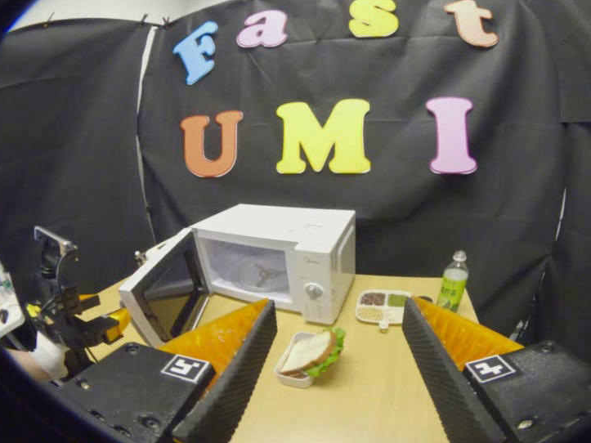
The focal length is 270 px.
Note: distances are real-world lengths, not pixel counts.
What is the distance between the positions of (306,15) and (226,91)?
0.525m

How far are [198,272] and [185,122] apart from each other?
2.829ft

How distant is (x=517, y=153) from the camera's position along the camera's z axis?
62.1cm

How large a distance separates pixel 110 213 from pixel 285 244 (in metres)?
1.025

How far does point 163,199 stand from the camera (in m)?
1.297

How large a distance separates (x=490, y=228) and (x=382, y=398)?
738 mm

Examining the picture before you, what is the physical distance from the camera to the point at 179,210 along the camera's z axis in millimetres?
1262

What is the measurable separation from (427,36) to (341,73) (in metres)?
0.389

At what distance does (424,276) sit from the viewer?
90.1 centimetres

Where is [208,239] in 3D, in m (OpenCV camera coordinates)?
(-0.252, 0.060, 0.725)

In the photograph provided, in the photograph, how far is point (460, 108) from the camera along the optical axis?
2.232ft

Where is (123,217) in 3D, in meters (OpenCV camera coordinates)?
(-0.893, -0.005, 1.146)

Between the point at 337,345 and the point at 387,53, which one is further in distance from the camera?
the point at 387,53

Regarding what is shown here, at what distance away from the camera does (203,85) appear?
104.3 cm

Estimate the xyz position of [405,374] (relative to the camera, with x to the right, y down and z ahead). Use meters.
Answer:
(0.200, 0.354, 0.405)

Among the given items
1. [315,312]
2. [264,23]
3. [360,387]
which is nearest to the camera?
[360,387]

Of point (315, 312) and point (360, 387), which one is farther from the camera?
point (315, 312)

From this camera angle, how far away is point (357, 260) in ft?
3.283

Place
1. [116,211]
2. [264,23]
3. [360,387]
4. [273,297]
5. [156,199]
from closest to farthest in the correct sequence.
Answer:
[360,387]
[273,297]
[264,23]
[116,211]
[156,199]

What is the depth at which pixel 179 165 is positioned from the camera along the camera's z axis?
1.209 metres

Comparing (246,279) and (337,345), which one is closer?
(337,345)

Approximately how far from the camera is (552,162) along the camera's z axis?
1.801 ft

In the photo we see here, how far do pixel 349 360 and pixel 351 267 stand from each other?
351 millimetres
